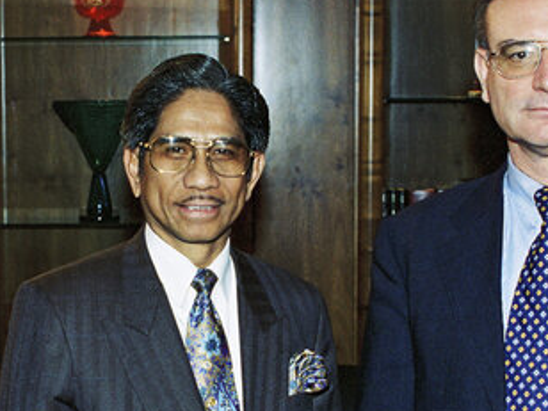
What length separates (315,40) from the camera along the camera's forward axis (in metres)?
4.12

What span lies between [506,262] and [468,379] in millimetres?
225

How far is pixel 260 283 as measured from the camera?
2047 millimetres

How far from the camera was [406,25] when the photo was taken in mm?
4691

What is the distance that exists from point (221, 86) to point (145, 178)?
21 cm

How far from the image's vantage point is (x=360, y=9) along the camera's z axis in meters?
4.12

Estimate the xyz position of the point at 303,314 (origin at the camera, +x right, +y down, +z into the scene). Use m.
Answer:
(0.05, 0.19, 2.04)

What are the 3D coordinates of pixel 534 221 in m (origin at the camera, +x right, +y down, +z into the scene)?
(0.43, 0.03, 1.96)

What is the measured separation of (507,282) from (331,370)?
35 centimetres

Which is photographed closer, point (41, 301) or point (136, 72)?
point (41, 301)

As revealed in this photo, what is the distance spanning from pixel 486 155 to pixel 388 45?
0.59 metres

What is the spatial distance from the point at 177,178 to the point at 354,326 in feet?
7.60

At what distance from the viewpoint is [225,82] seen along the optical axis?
2021mm

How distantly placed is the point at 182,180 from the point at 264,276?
26 centimetres

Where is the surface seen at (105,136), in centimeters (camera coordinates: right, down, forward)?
(-60, -25, 406)

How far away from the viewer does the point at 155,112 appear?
200cm

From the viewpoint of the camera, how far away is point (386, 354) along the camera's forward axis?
196 centimetres

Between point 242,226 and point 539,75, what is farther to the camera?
point 242,226

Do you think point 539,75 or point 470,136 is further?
point 470,136

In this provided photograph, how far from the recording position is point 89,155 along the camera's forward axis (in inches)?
161

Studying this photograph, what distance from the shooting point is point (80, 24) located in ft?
14.5
